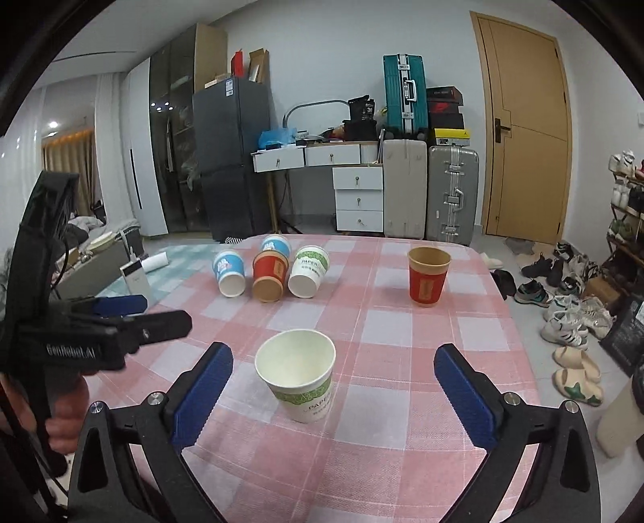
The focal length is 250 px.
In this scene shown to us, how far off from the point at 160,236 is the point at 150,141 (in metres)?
1.476

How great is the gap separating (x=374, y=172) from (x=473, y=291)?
4.679ft

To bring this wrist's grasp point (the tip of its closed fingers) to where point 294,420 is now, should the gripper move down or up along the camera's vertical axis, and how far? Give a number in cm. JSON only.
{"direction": "down", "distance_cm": 12.2}

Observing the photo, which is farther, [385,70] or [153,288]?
[385,70]

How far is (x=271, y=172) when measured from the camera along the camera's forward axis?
215.1 cm

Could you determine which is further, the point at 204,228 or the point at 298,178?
the point at 204,228

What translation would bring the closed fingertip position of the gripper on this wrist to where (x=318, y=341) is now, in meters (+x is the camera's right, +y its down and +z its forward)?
(-0.015, 0.026, 0.110)

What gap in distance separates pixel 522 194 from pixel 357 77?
1.874 meters

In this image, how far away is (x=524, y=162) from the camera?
5.165ft

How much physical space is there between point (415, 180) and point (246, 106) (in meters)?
1.625

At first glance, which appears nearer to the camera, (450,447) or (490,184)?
(450,447)

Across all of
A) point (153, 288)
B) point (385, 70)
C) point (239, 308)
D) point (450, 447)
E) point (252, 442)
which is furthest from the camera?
point (385, 70)

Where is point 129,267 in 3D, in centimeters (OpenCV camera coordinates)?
(-59.9, -3.2, 54.8)

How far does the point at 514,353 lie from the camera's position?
0.286 meters

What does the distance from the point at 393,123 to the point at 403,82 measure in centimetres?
33.7

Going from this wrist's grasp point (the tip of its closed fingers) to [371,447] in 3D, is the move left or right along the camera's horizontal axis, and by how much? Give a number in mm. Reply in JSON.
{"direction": "right", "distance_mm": 39}

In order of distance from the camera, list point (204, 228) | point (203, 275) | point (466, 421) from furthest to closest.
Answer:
point (204, 228) → point (203, 275) → point (466, 421)

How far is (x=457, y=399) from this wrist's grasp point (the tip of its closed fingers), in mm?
69

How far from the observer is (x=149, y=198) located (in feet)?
8.715

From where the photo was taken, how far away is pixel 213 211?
225.4 cm

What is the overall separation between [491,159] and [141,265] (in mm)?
2516

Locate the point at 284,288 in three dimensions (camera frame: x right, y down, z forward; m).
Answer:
(-0.094, 0.021, 0.486)

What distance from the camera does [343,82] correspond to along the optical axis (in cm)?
173.2

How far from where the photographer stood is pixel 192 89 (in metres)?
1.769

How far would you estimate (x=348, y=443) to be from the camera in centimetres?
21.5

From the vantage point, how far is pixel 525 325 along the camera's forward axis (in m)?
0.978

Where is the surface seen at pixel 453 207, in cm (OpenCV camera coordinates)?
(83.9, -49.0, 151.8)
